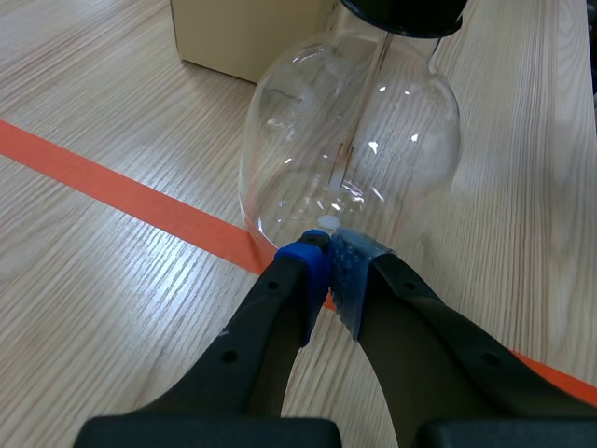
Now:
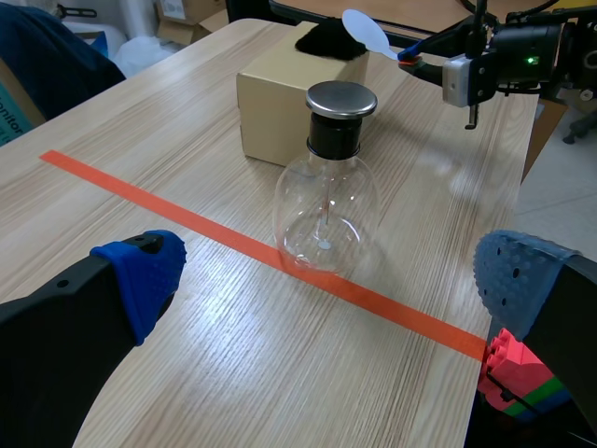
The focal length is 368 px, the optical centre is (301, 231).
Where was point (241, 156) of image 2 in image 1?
[174, 60]
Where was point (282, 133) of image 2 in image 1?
[248, 16]
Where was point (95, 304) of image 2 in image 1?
on the gripper
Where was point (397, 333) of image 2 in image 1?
hidden
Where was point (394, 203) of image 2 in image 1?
hidden
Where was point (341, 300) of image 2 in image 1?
hidden
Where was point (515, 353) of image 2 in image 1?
out of view
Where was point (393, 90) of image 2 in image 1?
out of view
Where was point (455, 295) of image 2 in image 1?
[550, 311]
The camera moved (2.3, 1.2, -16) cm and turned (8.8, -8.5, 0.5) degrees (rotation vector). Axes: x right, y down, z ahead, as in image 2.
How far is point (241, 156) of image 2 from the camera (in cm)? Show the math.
In image 1: (174, 60)
Lens distortion: small
With the camera's turn undone = (174, 60) rotated by (-8.8, 8.5, -0.5) degrees = (237, 130)
Parallax in y = 130 - 156 = -26 px
Pixels from centre = 130 - 231 = -101 px
Depth = (focal length · move down - pixels from centre · move ahead) / parallax = (368 · 1.2 - (-101) · (-16)) / (-26) = (441.6 - 1616) / (-26) = -1174.4 / (-26) = 45.2 cm
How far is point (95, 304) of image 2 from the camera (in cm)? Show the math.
In image 1: it moves with the camera, so can't triangulate
Depth ≈ 7.8 cm
